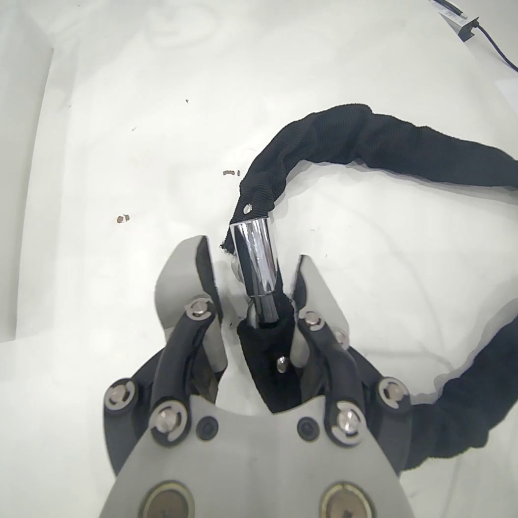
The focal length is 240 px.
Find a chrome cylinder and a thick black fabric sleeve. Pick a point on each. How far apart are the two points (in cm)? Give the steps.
Chrome cylinder: pixel (256, 254), depth ≈ 10.6 cm
Thick black fabric sleeve: pixel (474, 401), depth ≈ 9.7 cm
Difference across the image ≈ 11.7 cm
Depth difference = 10.6 − 9.7 = 0.9 cm
Straight-line distance = √(difference across the image² + depth difference²) = √(11.7² + 0.9²) = 11.7 cm
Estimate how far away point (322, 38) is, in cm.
17.9
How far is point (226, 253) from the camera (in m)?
0.144
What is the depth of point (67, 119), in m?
0.187
